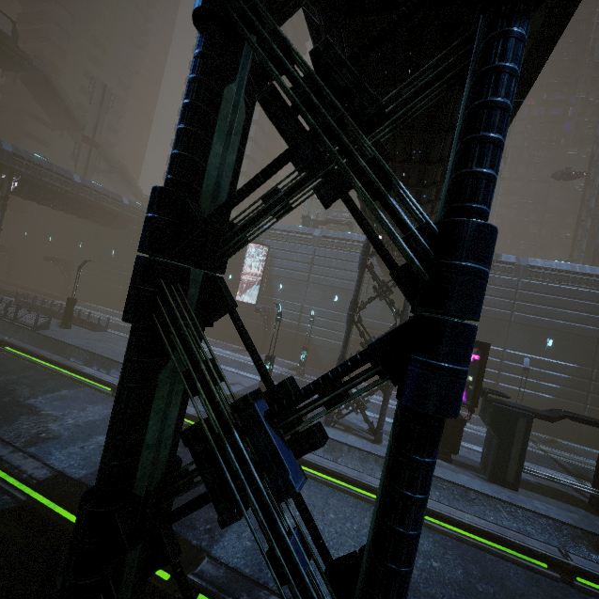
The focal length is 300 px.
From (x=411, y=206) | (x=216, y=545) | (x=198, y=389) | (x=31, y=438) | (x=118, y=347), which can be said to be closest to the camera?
(x=411, y=206)

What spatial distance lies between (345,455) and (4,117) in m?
68.5

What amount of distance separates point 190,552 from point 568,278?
3091 centimetres

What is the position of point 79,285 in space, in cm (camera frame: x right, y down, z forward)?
(-2976, -193, 4059)

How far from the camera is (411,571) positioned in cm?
206

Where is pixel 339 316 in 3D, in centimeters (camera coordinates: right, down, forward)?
(393, 163, 2940)

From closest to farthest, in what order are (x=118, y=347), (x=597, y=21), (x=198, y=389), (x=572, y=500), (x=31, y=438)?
(x=198, y=389)
(x=31, y=438)
(x=572, y=500)
(x=118, y=347)
(x=597, y=21)

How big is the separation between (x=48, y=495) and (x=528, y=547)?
1487 cm

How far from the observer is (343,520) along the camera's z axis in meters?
10.5

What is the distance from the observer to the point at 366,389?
2893mm

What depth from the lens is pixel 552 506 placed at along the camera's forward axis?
12515mm

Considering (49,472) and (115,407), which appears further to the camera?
(49,472)

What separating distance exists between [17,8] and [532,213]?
416 feet

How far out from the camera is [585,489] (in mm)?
12769

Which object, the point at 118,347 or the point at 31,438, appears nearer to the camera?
the point at 31,438

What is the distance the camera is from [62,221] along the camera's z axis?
42.4m

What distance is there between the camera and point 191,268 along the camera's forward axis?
317cm

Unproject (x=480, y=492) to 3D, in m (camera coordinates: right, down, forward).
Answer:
(7.43, 7.93, 12.41)

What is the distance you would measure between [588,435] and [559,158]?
57.1 metres

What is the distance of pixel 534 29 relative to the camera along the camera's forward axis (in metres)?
5.84

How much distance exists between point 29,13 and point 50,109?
2366cm

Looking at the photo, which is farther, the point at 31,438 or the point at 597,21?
the point at 597,21

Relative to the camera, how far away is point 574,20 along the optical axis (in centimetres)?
5848
